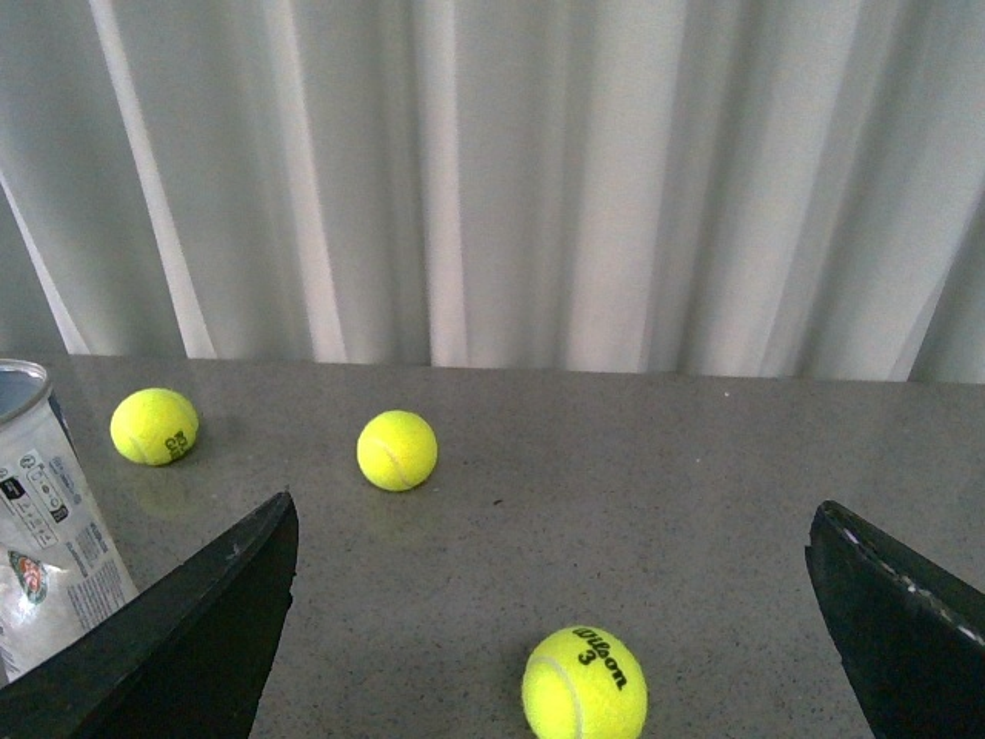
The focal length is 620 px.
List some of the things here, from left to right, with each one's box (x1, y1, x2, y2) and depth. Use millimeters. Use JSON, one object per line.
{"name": "clear plastic can", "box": [0, 359, 137, 682], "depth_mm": 282}
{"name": "gray curtain", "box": [0, 0, 985, 382], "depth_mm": 645}
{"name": "yellow tennis ball", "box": [109, 388, 199, 466], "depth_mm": 539}
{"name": "yellow tennis ball", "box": [357, 410, 439, 491], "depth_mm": 508}
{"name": "yellow tennis ball", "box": [522, 627, 648, 739], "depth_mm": 316}

